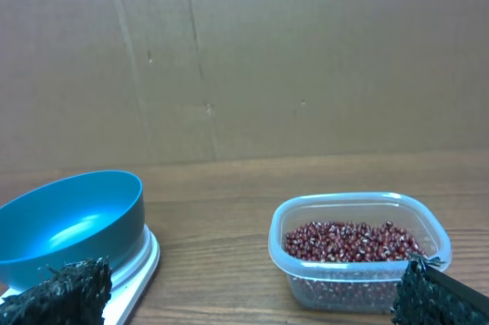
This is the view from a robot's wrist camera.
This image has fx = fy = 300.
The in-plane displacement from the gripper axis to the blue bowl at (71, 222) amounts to 24 centimetres left and 16 centimetres down.
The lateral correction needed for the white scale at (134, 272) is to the left.
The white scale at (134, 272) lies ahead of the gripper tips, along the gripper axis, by 18 centimetres.
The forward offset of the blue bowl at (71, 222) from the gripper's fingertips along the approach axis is 25 centimetres.
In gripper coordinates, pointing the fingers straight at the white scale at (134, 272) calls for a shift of 14 centimetres left and 17 centimetres down.
